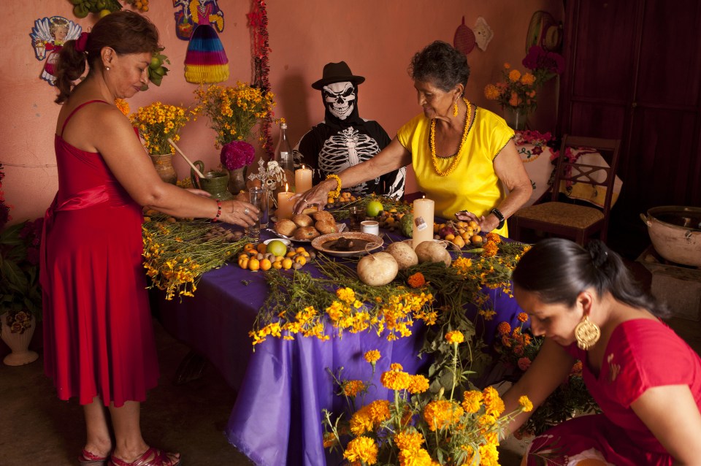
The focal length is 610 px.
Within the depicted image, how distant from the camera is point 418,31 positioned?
5262 millimetres

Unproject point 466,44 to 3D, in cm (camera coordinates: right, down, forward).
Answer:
(106, -174, 561)

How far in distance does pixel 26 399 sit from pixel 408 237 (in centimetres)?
220

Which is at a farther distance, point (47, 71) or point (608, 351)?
point (47, 71)

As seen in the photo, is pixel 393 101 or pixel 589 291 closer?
pixel 589 291

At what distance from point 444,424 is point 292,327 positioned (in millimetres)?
529

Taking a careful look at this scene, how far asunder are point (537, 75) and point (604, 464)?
4.43m

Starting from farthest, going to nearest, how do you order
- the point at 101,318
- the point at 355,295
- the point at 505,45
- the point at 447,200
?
the point at 505,45, the point at 447,200, the point at 101,318, the point at 355,295

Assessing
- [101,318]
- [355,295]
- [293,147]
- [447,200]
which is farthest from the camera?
[293,147]

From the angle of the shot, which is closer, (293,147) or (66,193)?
(66,193)

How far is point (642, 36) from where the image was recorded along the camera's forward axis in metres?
5.19

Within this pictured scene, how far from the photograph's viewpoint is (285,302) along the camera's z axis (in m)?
1.89

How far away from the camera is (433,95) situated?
9.17 ft

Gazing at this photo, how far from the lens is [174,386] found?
3336 millimetres

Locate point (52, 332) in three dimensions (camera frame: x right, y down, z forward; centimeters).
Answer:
(-119, 40, 244)

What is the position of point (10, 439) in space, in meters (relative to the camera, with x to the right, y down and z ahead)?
(-1.60, 0.97, 2.88)

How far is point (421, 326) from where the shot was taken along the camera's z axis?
2.03m

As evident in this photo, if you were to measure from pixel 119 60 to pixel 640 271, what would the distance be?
165 inches

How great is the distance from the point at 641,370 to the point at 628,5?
15.6 ft

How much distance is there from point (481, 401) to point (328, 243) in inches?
42.0

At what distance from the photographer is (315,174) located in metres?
4.11

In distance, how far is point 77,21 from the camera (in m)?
3.41

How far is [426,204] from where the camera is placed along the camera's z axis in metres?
2.28
